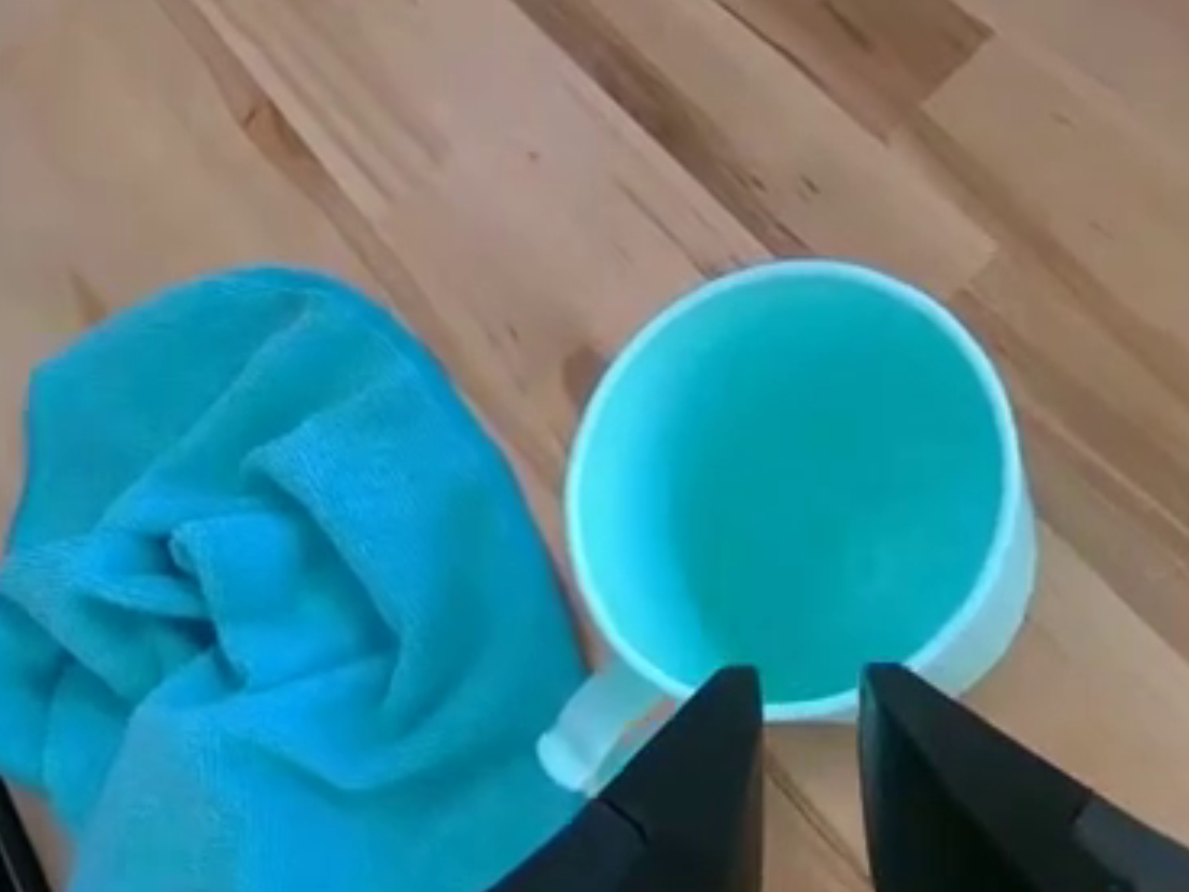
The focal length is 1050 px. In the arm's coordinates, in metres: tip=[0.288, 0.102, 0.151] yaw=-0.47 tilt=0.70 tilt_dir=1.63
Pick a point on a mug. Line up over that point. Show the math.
Mug: at (796, 476)
Going straight down, the gripper lands at: (1022, 749)
Offset right in the picture ≈ -0.049 m
Offset up in the picture ≈ 0.068 m
Picture right, in the arm's axes = (cos(yaw), sin(yaw)) = (cos(-0.47), sin(-0.47)) = (0.892, -0.453)
Picture up, in the arm's axes = (-sin(yaw), cos(yaw)) = (0.453, 0.892)
Move = offset right × picture right + offset up × picture up = -0.049 × (0.892, -0.453) + 0.068 × (0.453, 0.892) = (-0.013, 0.083) m
New position = tip + move = (0.288, 0.102) + (-0.013, 0.083) = (0.275, 0.185) m
Length of the move = √((-0.013)² + 0.083²) = 0.084 m
Lined up before moving (within 0.02 m)? 0.084 ≥ 0.02, so no
